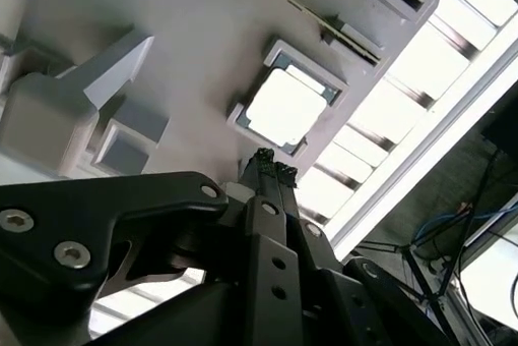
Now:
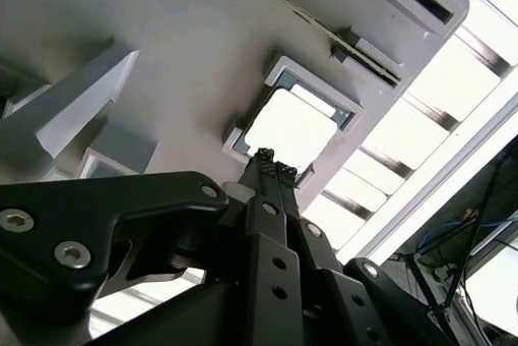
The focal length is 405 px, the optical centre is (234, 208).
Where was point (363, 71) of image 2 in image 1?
[348, 53]
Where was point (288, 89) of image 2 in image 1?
[284, 68]
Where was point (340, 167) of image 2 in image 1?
[330, 141]
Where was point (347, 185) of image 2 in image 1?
[337, 158]
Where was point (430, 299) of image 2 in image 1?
[424, 288]
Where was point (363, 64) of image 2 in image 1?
[347, 46]
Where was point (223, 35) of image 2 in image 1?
[228, 22]
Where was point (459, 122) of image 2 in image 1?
[435, 100]
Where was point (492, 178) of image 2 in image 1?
[485, 172]
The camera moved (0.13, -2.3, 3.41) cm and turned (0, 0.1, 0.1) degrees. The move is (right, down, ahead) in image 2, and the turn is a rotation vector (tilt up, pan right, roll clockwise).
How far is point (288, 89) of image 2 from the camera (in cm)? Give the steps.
Same point in image 1: (284, 68)
Lens distortion: small
Corrected for the turn = (284, 68) rotated by (0, -0.1, -0.1) degrees = (283, 68)
Parallax in y = 68 - 89 = -21 px
Pixels from centre = 68 - 208 = -140 px
Depth = (focal length * move down - pixels from centre * move ahead) / parallax = (405 * (-2.3) - (-140) * 3.41) / (-21) = (-931.5 - (-477.4)) / (-21) = -454.1 / (-21) = 21.6 cm
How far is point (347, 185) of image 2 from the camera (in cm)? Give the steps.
Same point in image 1: (337, 158)
Lens distortion: small
Corrected for the turn = (337, 158) rotated by (0, -0.1, -0.1) degrees = (336, 158)
Parallax in y = 158 - 185 = -27 px
Pixels from centre = 158 - 208 = -50 px
Depth = (focal length * move down - pixels from centre * move ahead) / parallax = (405 * (-2.3) - (-50) * 3.41) / (-27) = (-931.5 - (-170.5)) / (-27) = -761 / (-27) = 28.2 cm
